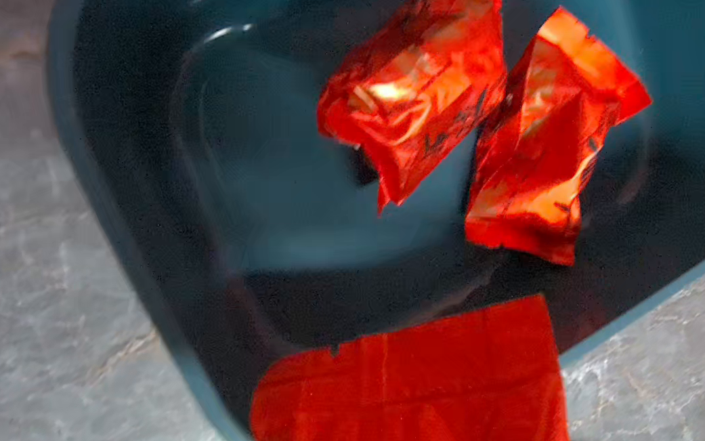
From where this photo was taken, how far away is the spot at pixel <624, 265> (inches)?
7.3 in.
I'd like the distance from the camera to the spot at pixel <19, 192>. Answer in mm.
179 mm.
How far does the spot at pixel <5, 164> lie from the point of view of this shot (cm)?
17.7 cm.
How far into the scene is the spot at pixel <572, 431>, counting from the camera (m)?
0.233 m.
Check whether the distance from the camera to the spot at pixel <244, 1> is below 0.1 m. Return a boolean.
False
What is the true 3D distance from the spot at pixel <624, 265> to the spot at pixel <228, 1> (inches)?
7.3 in.
